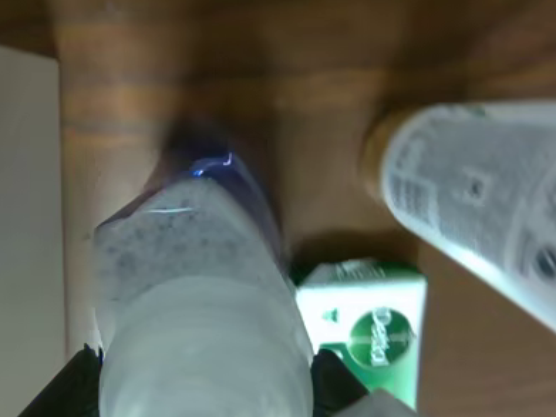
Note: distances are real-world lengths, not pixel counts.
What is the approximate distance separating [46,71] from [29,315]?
8.9 cm

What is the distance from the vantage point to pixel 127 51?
0.592 ft

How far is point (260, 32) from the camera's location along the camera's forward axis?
0.621ft

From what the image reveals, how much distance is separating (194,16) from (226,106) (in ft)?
0.12

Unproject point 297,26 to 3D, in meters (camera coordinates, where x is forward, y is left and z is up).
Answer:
(0.192, -0.007, 0.074)

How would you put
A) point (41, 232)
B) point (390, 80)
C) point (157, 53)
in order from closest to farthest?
point (41, 232) → point (157, 53) → point (390, 80)

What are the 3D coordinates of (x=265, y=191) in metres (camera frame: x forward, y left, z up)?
(0.205, 0.006, 0.007)

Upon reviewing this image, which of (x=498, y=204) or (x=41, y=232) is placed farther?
(x=41, y=232)

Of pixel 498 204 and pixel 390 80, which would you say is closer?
pixel 498 204

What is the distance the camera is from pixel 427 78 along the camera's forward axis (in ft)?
0.68

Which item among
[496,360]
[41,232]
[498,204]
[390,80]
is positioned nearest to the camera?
[498,204]

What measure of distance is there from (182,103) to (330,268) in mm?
94

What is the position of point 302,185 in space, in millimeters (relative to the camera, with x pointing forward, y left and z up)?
(208, -10, 10)

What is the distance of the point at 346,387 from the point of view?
7.9 centimetres

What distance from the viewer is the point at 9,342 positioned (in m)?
0.13

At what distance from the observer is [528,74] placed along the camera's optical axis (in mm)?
216

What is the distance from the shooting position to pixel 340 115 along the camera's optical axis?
0.20 metres

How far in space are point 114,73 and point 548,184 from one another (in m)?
0.15

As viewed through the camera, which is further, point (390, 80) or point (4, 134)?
point (390, 80)

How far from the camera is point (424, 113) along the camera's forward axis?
0.18 meters

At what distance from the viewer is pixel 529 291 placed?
0.11m

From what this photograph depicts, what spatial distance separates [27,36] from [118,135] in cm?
5.2
